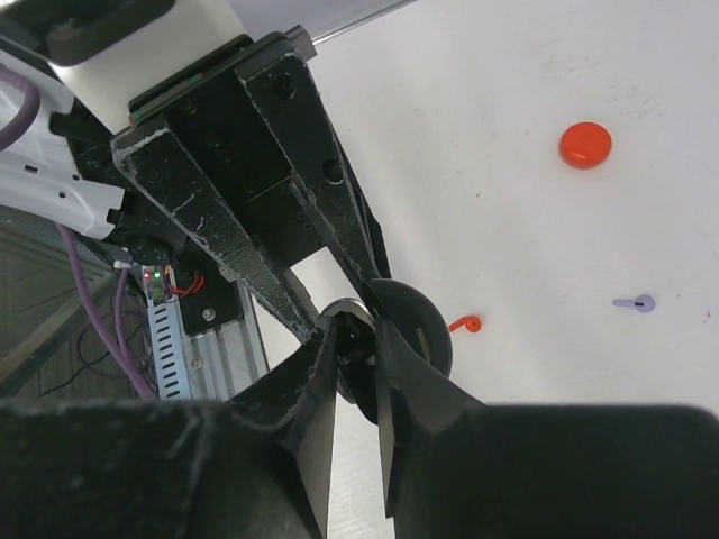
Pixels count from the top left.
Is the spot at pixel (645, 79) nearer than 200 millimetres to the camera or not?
No.
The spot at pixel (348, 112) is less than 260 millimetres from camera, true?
No.
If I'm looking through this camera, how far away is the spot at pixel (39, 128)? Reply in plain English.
The camera is separated from the spot at pixel (39, 128) by 245 millimetres.
